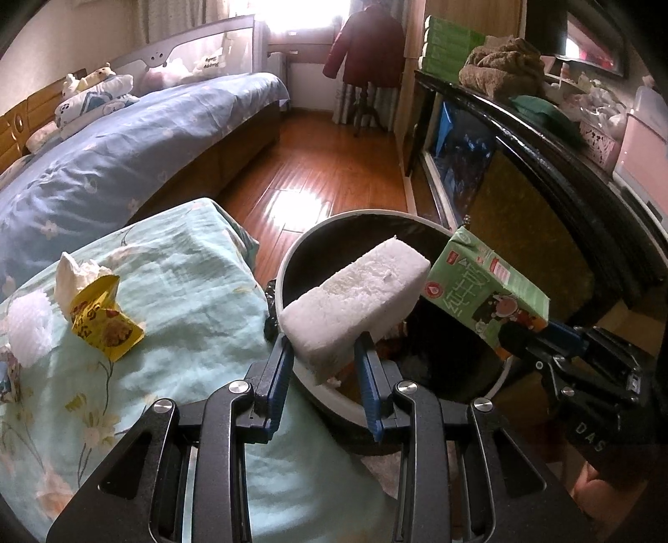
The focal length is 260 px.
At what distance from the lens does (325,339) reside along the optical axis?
3.94 inches

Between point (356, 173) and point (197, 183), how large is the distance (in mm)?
888

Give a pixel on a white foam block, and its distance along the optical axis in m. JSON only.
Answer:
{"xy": [355, 302], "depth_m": 0.110}

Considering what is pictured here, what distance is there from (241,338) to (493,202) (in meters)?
0.439

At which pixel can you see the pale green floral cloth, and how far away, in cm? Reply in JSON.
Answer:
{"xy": [175, 293], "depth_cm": 20.8}

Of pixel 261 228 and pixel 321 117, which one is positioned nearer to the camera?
pixel 261 228

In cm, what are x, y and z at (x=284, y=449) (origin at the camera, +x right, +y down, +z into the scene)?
(-2.4, 11.3, 13.7)

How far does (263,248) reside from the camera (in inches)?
37.57

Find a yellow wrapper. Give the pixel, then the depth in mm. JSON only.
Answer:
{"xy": [104, 319], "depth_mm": 147}

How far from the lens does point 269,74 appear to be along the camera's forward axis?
1.210m

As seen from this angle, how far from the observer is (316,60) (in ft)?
5.698

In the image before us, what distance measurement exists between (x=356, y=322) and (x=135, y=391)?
0.179 m

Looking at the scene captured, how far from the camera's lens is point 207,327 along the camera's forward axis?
0.623ft

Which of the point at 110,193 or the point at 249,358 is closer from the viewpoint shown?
the point at 249,358

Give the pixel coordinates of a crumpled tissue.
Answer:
(74, 271)

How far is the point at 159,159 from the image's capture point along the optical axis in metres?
0.586

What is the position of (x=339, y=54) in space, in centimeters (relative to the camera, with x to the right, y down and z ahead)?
(12.7, -154.8, 132.6)

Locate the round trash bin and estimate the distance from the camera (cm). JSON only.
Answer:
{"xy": [292, 267], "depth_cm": 20.0}

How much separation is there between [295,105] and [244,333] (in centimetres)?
256.0

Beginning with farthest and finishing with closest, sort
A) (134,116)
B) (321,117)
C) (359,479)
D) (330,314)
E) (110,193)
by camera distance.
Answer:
(321,117) → (134,116) → (110,193) → (359,479) → (330,314)

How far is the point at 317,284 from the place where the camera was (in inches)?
9.58

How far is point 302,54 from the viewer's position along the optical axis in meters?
1.706
